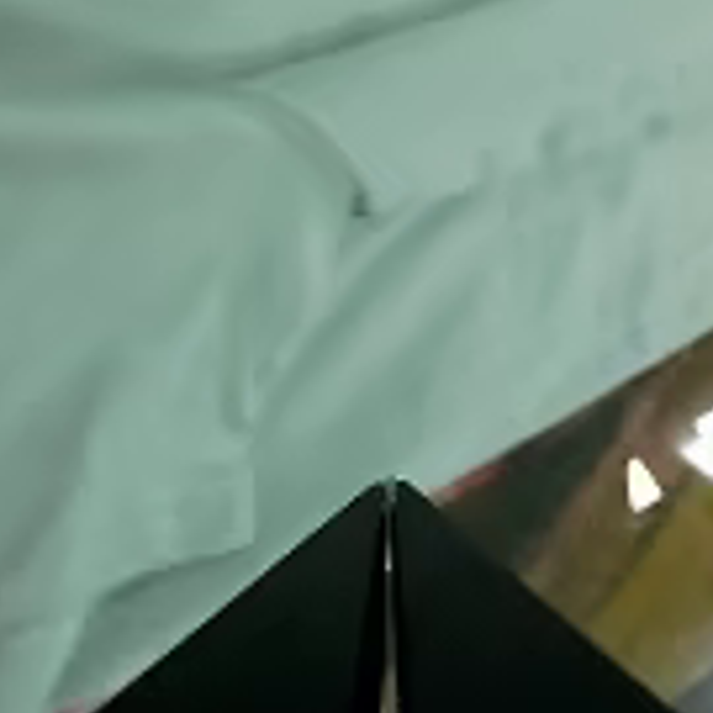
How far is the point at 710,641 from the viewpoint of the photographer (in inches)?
21.52

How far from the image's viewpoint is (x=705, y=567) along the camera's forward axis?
529mm

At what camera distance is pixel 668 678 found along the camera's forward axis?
534 millimetres

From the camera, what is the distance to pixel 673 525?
505 mm

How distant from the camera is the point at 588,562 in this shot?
47.6 cm

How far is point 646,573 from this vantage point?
503 millimetres

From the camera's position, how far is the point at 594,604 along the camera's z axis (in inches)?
19.14

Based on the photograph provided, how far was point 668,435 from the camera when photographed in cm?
48.6
